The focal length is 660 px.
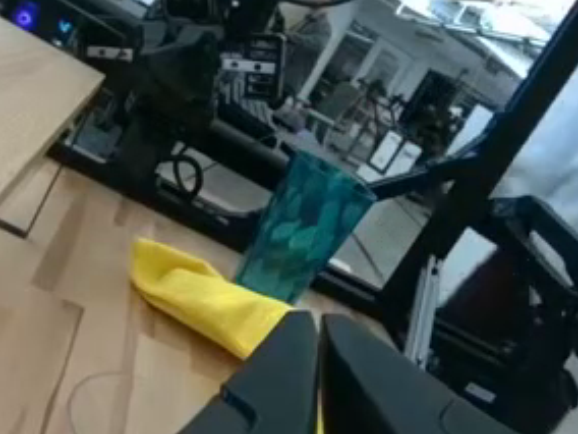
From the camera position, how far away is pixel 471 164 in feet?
2.730

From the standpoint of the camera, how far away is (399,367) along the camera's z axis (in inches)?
3.27

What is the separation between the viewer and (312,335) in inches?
3.73

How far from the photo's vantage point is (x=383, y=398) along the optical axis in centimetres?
7.4

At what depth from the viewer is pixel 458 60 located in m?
4.089

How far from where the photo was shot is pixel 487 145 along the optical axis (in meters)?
0.822

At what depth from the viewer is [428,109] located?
4.047m

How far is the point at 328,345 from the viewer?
3.64 inches
